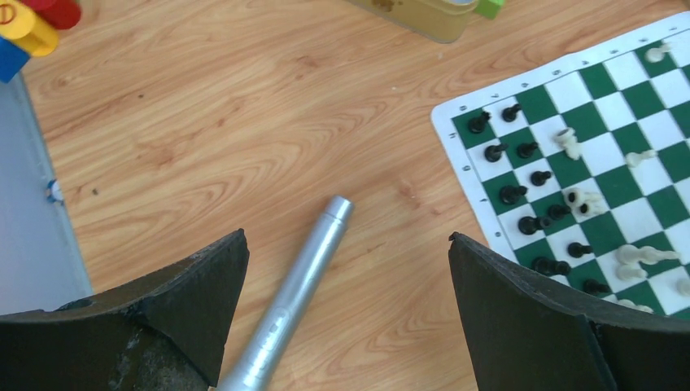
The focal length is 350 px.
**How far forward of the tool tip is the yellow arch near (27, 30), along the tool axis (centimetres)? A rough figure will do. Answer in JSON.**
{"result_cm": 27}

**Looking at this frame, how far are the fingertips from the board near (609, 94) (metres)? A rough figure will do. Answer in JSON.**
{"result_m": 0.38}

